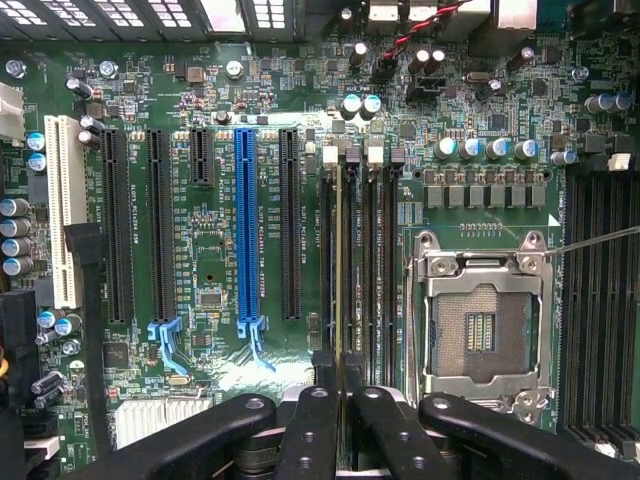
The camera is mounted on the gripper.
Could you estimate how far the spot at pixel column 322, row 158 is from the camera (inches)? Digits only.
6.8

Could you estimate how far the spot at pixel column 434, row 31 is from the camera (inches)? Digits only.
7.3

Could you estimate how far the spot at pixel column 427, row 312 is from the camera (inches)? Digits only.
7.7

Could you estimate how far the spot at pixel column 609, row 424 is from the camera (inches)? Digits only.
8.1

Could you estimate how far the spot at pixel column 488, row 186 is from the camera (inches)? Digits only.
7.6

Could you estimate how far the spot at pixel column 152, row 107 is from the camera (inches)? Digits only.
7.3

